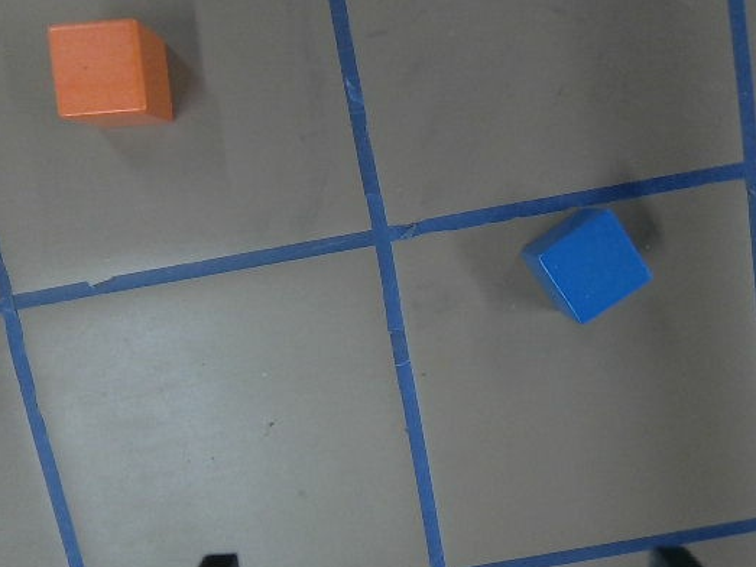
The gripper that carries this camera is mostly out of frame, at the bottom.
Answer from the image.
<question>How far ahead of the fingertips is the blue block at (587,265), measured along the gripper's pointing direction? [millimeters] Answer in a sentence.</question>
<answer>The remaining forward travel before the fingers are even with the blue block at (587,265) is 229mm.</answer>
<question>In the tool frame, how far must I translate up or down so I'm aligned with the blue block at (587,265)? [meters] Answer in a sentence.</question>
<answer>The TCP, moving up or down in the gripper frame to center on the blue block at (587,265), needs to go 0.065m up.</answer>
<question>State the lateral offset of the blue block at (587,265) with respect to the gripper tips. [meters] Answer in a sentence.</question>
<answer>The lateral offset of the blue block at (587,265) from the gripper fingertips is 0.099m right.</answer>
